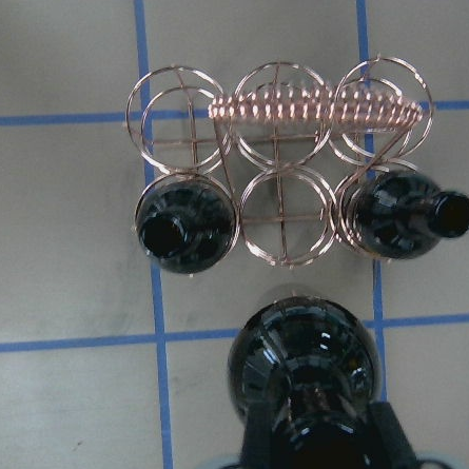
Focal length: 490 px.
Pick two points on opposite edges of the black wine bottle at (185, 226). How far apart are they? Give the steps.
Actual span ≈ 6.7 cm
Edge pixels: (180, 180), (191, 271)
Span in pixels = √((191 - 180)² + (271 - 180)²) = 92 px
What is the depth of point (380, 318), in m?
0.538
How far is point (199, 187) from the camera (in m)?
0.355
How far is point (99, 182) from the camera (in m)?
0.513
